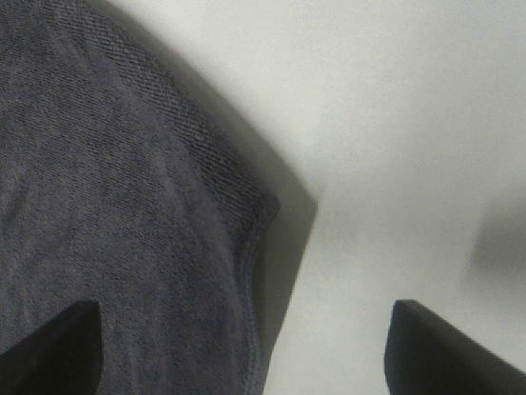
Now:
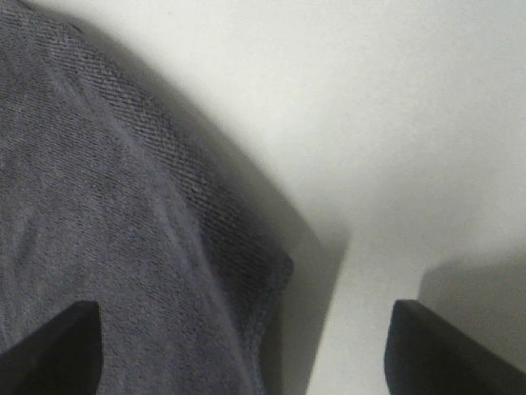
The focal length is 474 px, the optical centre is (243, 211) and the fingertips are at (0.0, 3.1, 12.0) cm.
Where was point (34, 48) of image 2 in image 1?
[39, 11]
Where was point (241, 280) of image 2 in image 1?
[238, 212]
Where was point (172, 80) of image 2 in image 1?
[174, 46]
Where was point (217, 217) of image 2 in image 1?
[217, 161]
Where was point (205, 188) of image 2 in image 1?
[206, 136]
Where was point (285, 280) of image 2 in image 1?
[274, 213]
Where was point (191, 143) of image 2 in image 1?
[193, 99]
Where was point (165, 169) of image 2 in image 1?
[168, 122]
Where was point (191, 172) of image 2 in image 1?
[194, 123]
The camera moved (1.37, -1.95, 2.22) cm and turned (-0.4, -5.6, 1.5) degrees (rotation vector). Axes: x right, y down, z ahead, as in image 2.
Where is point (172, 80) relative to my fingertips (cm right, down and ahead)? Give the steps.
Match in image 1: (174, 46)
Lens distortion: small
Without the rotation = (174, 46) rotated by (0.4, 5.6, -1.5) degrees = (216, 45)
Shift in x = 216 - 172 = 44 px
Pixels from centre = 216 - 243 = -27 px
Depth = (focal length * move right - pixels from centre * move ahead) / shift = (474 * 1.37 - (-27) * 2.22) / 44 = (649.38 - (-59.94)) / 44 = 709.32 / 44 = 16.1 cm
Right of the camera = (x - centre x) * depth / focal length = (172 - 243) * 16.1 / 474 = -2.4 cm
Down from the camera = (y - centre y) * depth / focal length = (80 - 211) * 16.1 / 474 = -4.4 cm
From the fingertips = (right, down, depth) - fingertips = (-2.4, -4.4, 16.1) - (0.0, 3.1, 12.0) = (-2.4, -7.5, 4.1) cm
Would the fingertips close on that exact spot? no
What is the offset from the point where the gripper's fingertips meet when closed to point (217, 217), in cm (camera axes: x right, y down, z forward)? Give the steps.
Match in image 1: (217, 161)
Lens distortion: small
Without the rotation = (217, 161) rotated by (0.4, 5.6, -1.5) degrees = (262, 158)
Shift in y = 158 - 217 = -59 px
Pixels from centre = 158 - 211 = -53 px
Depth = (focal length * move down - pixels from centre * move ahead) / shift = (474 * (-1.95) - (-53) * 2.22) / (-59) = (-924.3 - (-117.66)) / (-59) = -806.64 / (-59) = 13.7 cm
Right of the camera = (x - centre x) * depth / focal length = (217 - 243) * 13.7 / 474 = -0.8 cm
Down from the camera = (y - centre y) * depth / focal length = (217 - 211) * 13.7 / 474 = 0.2 cm
From the fingertips = (right, down, depth) - fingertips = (-0.8, 0.2, 13.7) - (0.0, 3.1, 12.0) = (-0.8, -2.9, 1.7) cm
Would the fingertips close on that exact spot? no
